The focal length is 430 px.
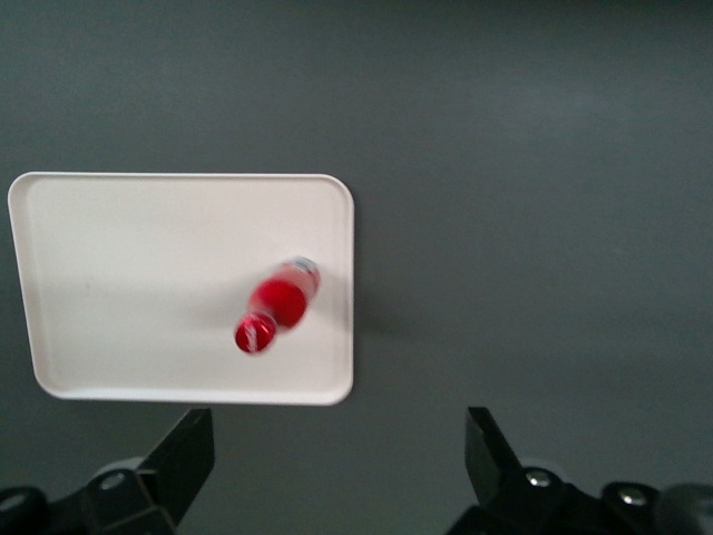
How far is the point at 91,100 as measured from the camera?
1.508 feet

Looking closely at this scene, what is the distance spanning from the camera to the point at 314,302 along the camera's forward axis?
1.636ft

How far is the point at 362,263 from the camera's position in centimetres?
49.1

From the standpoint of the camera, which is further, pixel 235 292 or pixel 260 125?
pixel 235 292

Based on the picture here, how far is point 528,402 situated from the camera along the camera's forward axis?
1.708 ft

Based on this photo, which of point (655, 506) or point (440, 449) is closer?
point (655, 506)

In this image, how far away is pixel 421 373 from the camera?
0.515 meters

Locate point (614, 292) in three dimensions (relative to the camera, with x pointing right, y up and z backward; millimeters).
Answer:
(293, -28, -494)

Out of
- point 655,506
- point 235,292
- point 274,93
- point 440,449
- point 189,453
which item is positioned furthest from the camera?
point 440,449

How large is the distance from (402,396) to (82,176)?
446 millimetres

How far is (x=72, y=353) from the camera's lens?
0.515m

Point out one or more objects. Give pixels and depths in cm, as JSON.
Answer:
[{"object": "tray", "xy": [134, 255], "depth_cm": 49.1}, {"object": "bottle", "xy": [279, 303], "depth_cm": 35.9}]

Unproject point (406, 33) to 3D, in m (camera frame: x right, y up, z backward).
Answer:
(0.046, 0.244, -0.444)

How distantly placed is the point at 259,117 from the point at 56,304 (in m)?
0.327

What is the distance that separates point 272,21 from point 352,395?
1.397ft

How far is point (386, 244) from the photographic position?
486 mm

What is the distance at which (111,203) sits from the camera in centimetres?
48.0

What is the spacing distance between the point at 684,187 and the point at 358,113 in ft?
1.215
